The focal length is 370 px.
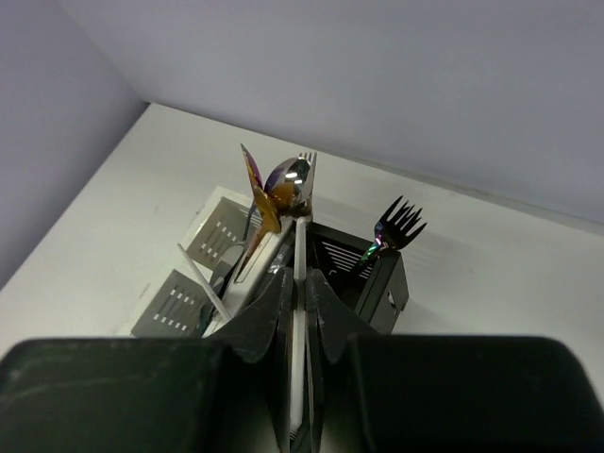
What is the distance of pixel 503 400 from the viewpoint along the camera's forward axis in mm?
30

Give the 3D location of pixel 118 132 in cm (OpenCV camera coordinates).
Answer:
(-37.6, -19.2, 77.0)

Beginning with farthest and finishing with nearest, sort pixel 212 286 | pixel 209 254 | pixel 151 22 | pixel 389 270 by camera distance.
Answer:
pixel 151 22, pixel 209 254, pixel 212 286, pixel 389 270

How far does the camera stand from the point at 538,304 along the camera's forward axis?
1.250 ft

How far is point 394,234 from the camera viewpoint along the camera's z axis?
0.979 feet

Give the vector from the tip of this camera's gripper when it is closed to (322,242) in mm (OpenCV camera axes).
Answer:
(23, -4, 211)

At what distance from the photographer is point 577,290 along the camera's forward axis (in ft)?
1.233

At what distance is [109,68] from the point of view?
713 millimetres

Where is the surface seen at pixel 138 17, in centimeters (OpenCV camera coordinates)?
(-23.0, -29.7, 52.7)

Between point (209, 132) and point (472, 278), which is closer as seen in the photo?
point (472, 278)

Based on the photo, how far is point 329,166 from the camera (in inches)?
21.36

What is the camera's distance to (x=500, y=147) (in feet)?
1.271

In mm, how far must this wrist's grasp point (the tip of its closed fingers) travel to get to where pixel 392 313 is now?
247

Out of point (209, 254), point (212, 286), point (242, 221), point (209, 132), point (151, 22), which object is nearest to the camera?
point (212, 286)

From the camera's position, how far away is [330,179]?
1.743ft

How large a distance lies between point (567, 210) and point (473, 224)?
3.91 inches

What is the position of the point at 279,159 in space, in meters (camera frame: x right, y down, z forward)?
(-0.029, -0.101, 0.579)

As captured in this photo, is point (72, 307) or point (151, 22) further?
point (72, 307)

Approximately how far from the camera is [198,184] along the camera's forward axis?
23.87 inches

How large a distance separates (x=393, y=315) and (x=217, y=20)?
39.7 cm

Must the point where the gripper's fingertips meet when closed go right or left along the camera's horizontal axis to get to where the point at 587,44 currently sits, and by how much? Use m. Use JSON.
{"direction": "right", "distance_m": 0.205}

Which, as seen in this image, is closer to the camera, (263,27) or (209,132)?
(263,27)

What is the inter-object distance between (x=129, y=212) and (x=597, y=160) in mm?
630

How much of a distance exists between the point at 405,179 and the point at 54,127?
2.030 ft

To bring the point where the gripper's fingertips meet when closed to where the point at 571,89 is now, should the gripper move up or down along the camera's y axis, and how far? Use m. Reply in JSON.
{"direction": "up", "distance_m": 0.129}

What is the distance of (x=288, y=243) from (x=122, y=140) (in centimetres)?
53.9

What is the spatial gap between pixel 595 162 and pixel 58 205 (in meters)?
0.829
